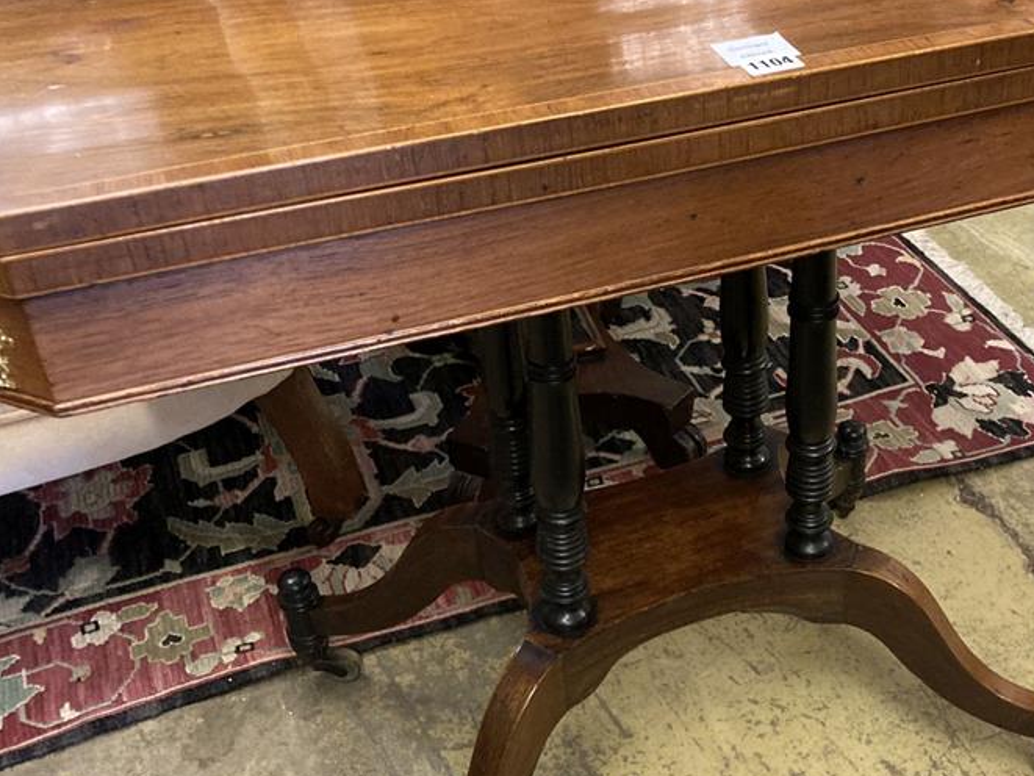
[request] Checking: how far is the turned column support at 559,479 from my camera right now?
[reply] The turned column support at 559,479 sits about 5.2 ft away.
